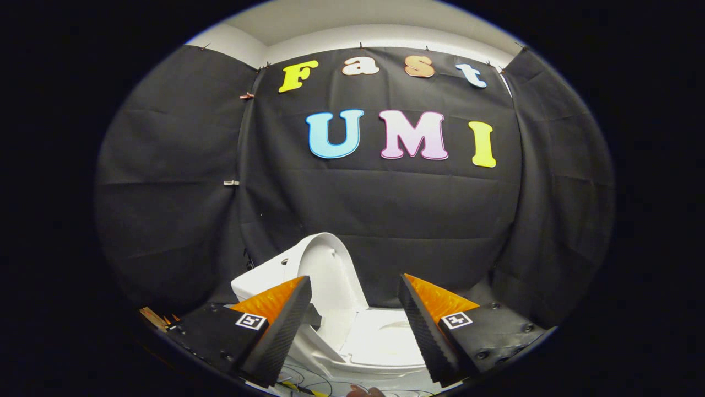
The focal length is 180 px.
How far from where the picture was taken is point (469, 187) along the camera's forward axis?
0.795 meters

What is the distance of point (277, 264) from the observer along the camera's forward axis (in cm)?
40.4

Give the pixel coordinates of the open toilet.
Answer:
(380, 342)

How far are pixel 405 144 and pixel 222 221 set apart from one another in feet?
3.812

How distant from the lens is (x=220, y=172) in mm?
840

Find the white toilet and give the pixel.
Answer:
[353,342]

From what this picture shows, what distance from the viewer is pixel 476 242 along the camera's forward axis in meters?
0.811

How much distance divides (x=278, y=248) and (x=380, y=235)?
0.619 meters

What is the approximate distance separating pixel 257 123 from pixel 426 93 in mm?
1097

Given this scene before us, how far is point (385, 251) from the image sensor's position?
882mm

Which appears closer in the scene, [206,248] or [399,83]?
[206,248]

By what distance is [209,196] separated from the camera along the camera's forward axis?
0.777 metres

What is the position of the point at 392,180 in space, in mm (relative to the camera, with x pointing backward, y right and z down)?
(-856, 170, -142)

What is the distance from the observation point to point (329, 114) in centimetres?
89.6

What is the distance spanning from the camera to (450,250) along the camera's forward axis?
834 millimetres

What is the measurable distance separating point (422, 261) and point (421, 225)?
223mm

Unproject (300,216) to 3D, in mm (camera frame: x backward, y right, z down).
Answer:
(-923, -305, 63)
